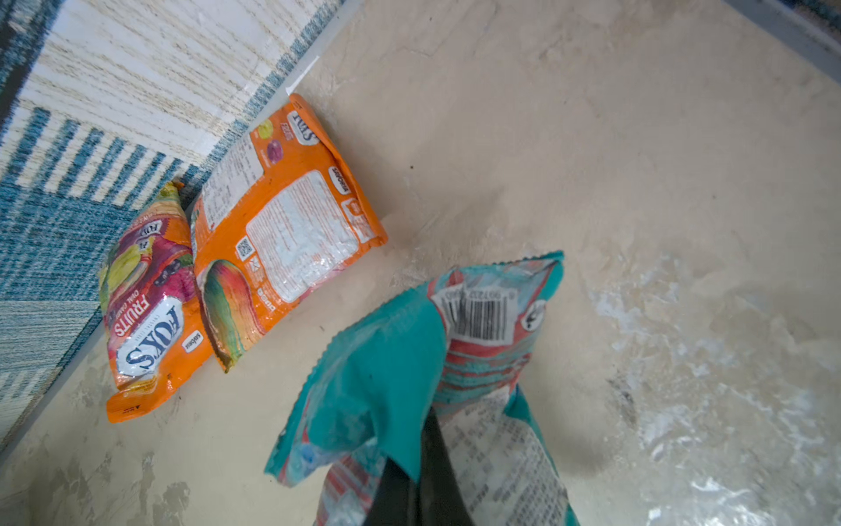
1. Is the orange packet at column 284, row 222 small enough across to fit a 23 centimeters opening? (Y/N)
Y
